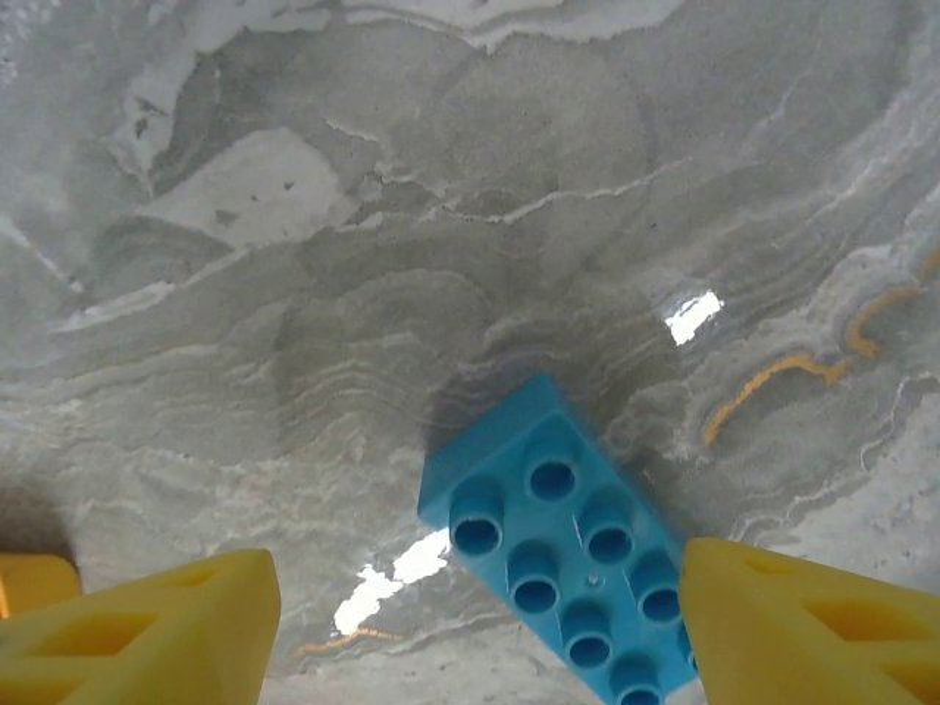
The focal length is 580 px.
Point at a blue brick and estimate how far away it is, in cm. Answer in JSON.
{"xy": [563, 536], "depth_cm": 9.9}
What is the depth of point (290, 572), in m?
0.126
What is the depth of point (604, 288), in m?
0.107
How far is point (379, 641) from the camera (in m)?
0.131
